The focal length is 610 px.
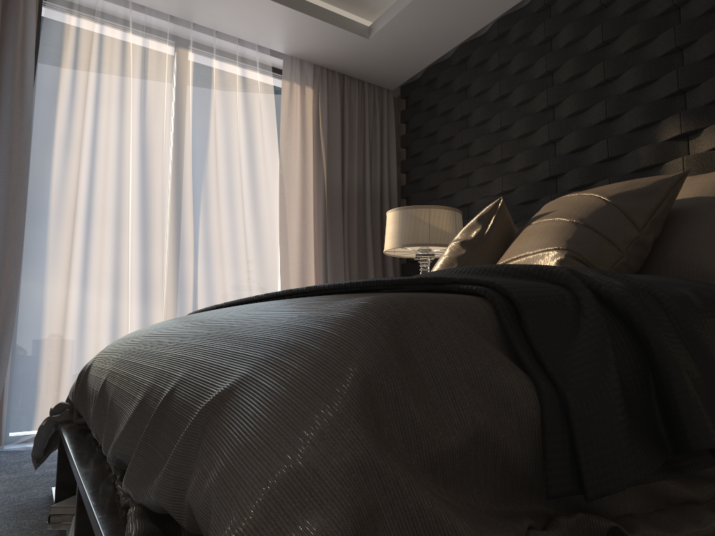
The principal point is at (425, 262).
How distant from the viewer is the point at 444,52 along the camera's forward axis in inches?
168

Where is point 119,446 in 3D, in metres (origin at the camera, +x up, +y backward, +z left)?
(-0.29, -0.97, 0.48)

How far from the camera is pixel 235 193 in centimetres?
393

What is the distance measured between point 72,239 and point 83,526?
8.28ft

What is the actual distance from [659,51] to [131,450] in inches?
107

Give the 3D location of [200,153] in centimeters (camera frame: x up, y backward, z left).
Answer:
(68, -384, 140)

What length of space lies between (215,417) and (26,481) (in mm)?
2239

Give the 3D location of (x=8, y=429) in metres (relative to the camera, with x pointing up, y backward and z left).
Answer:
(-0.83, -3.05, 2.07)

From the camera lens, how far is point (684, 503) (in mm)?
781

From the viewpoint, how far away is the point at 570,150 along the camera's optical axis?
10.5ft

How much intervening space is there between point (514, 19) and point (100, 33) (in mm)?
2410

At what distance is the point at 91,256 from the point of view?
333cm

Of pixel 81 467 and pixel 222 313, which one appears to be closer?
pixel 222 313

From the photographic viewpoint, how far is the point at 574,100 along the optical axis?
3203mm

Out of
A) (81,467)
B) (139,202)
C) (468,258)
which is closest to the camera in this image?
(81,467)

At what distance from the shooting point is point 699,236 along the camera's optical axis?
1.78 metres

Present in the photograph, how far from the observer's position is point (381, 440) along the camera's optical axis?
55 cm

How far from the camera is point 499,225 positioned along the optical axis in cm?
209

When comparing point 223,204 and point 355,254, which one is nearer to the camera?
point 223,204

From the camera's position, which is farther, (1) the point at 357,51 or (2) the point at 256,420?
(1) the point at 357,51

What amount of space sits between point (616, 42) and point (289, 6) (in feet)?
6.31

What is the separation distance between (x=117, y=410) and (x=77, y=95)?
286cm

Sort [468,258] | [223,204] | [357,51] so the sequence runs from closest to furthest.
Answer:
[468,258]
[223,204]
[357,51]
